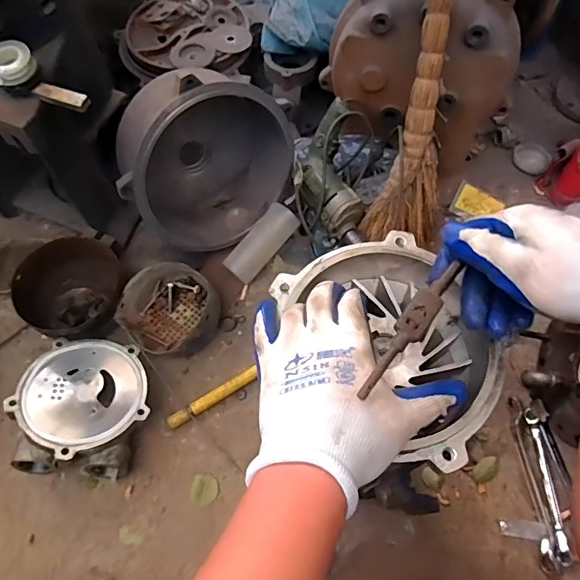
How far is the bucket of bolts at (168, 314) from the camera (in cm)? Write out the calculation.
Opposite edges: (115, 313), (221, 313)
True size ~ 19.8 cm
Size in the image = 221 - 115 = 106 px
Focal length ~ 480 px
Distance from the camera = focal length * true size / size in the image = 480 * 19.8 / 106 = 89.7 cm
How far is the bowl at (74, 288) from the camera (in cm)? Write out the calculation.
Opposite edges: (10, 285), (123, 285)
True size ~ 21.2 cm
Size in the image = 123 - 10 = 113 px
Distance from the camera = focal length * true size / size in the image = 480 * 21.2 / 113 = 90.1 cm
